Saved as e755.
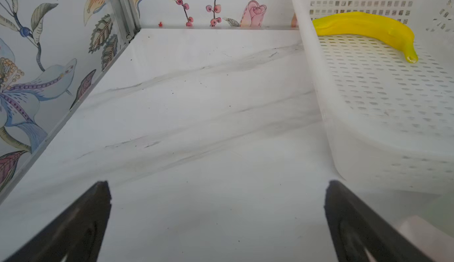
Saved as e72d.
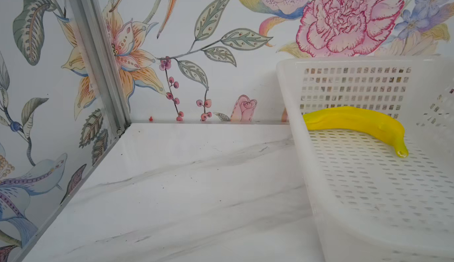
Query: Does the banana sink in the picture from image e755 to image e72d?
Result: yes
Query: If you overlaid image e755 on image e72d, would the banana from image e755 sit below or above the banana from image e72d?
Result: above
